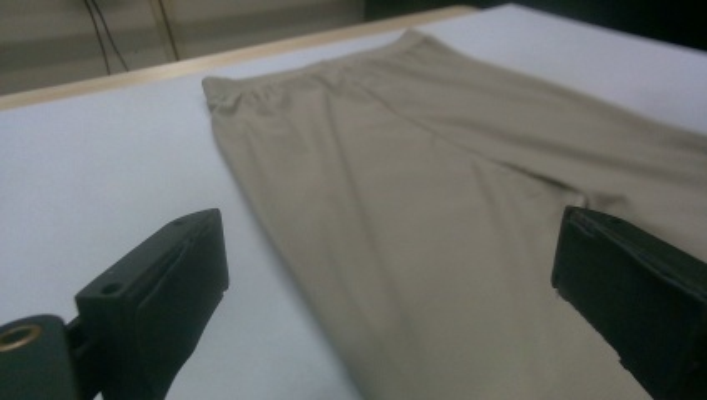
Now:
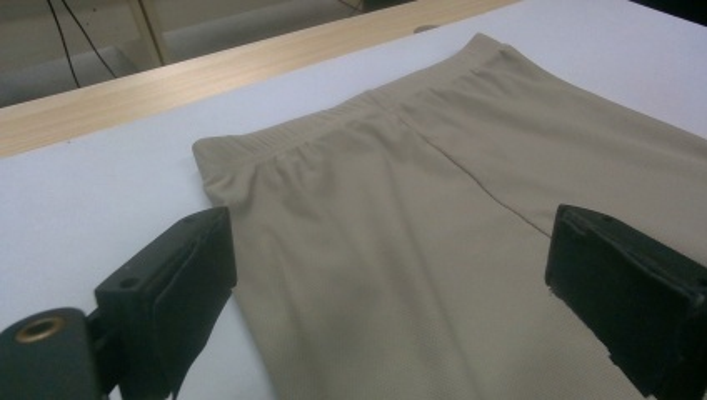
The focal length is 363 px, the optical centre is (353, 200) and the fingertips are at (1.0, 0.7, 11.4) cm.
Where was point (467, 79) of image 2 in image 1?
[396, 54]
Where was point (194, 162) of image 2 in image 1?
[202, 91]
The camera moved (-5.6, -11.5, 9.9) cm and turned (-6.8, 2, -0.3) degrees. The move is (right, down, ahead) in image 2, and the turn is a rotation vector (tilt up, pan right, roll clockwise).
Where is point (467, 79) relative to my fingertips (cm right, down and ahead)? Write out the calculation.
Same point in image 1: (396, 54)
Lens distortion: small
With the camera's turn undone = (396, 54) rotated by (6.8, -2, 0.3) degrees = (386, 2)
Disparity in x = 386 − 467 = -81 px
Pixels from centre = 386 − 353 = 33 px
Depth = (focal length × move right − pixels from centre × move ahead) ÷ disparity = (363 × (-5.6) − 33 × 9.9) ÷ (-81) = (-2032.8 − 326.7) ÷ (-81) = -2359.5 ÷ (-81) = 29.1 cm
Right of the camera = (x − centre x) × depth ÷ focal length = (467 − 353) × 29.1 ÷ 363 = 9.1 cm
Down from the camera = (y − centre y) × depth ÷ focal length = (79 − 200) × 29.1 ÷ 363 = -9.7 cm
From the fingertips = (right, down, depth) − fingertips = (9.1, -9.7, 29.1) − (1.0, 0.7, 11.4) = (8.1, -10.4, 17.7) cm
If I closed now, would that point be between the fingertips? no
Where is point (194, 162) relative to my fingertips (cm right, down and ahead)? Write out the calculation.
Same point in image 1: (202, 91)
Lens distortion: small
With the camera's turn undone = (202, 91) rotated by (6.8, -2, 0.3) degrees = (180, 39)
Disparity in y = 39 − 162 = -123 px
Pixels from centre = 39 − 200 = -161 px
Depth = (focal length × move down − pixels from centre × move ahead) ÷ disparity = (363 × (-11.5) − (-161) × 9.9) ÷ (-123) = (-4174.5 − (-1593.9)) ÷ (-123) = -2580.6 ÷ (-123) = 21.0 cm
Right of the camera = (x − centre x) × depth ÷ focal length = (194 − 353) × 21.0 ÷ 363 = -9.2 cm
Down from the camera = (y − centre y) × depth ÷ focal length = (162 − 200) × 21.0 ÷ 363 = -2.2 cm
From the fingertips = (right, down, depth) − fingertips = (-9.2, -2.2, 21.0) − (1.0, 0.7, 11.4) = (-10.2, -2.9, 9.6) cm
If I closed now, would that point be between the fingertips? no
